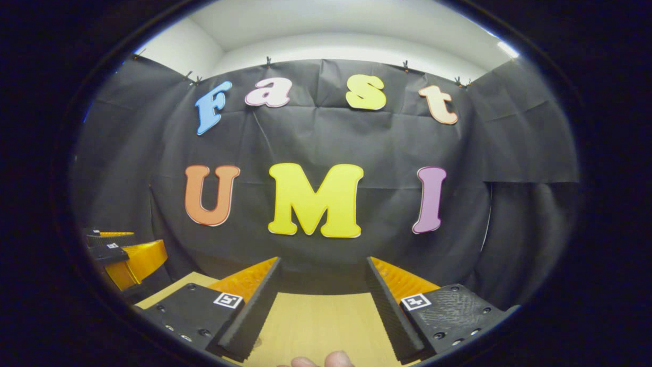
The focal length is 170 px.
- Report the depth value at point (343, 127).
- 61.3 centimetres
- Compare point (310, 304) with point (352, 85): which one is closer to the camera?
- point (310, 304)
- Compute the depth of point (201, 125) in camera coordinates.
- 62.0 centimetres
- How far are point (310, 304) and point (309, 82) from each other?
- 107.9 centimetres
